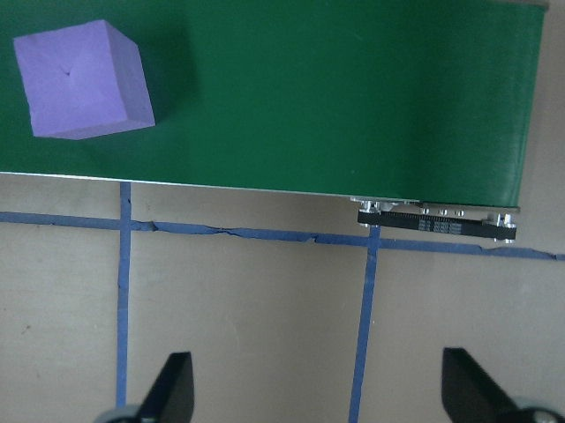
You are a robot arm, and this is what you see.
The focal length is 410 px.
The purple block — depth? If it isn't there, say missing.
The purple block has a depth from the camera of 259 mm.
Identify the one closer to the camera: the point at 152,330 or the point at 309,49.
Between the point at 152,330 and the point at 309,49, the one closer to the camera is the point at 309,49.
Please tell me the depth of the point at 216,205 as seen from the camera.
Along the camera's viewing axis, the point at 216,205 is 391 mm out.
